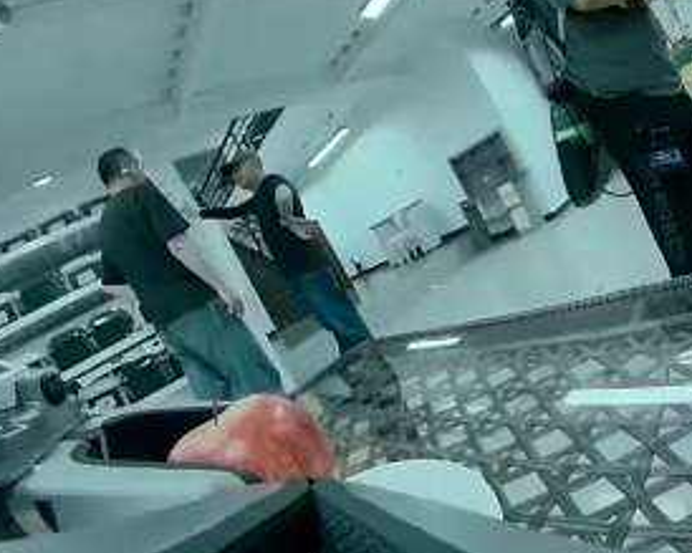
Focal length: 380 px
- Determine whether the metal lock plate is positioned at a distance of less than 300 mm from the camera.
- Not in the image.
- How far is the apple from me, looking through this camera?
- 152 mm.
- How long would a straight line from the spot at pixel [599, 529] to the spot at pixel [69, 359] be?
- 2744 mm.
